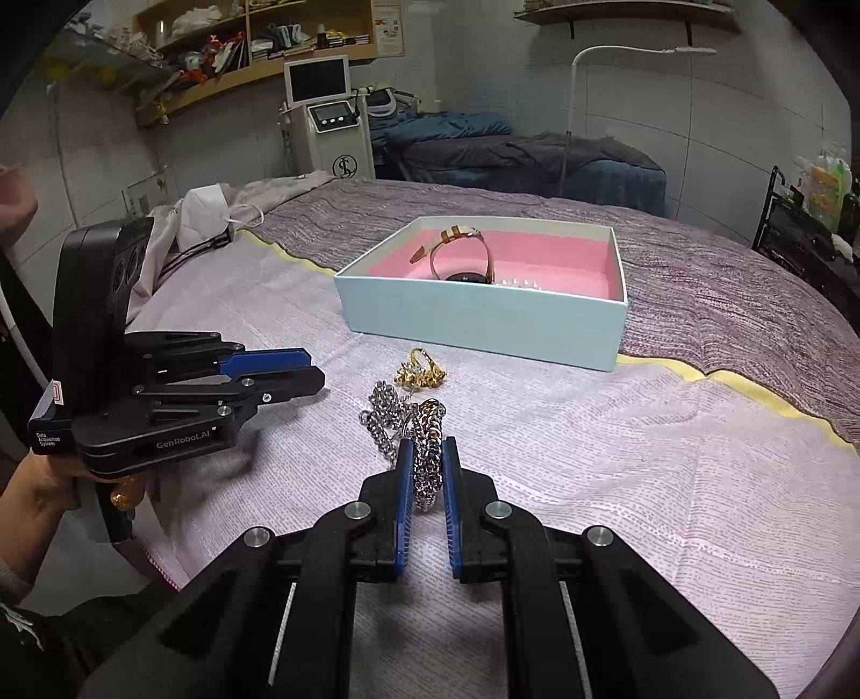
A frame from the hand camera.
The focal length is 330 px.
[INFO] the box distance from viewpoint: 17.4 centimetres
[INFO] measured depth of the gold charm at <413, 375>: 19.1 centimetres
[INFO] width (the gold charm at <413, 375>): 2.3 centimetres
